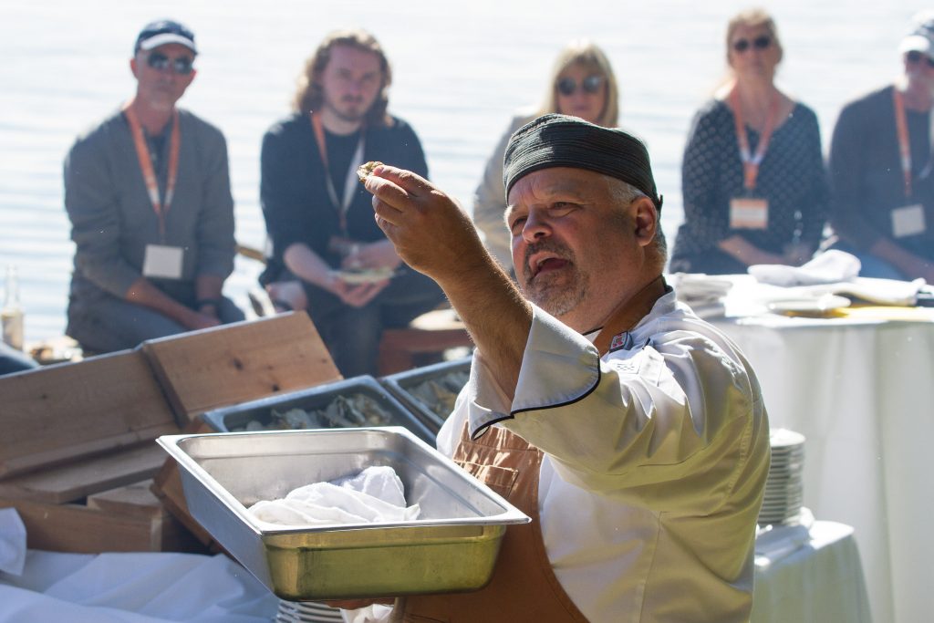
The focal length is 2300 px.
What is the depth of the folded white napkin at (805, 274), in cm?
726.2
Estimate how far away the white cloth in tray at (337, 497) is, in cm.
316.0
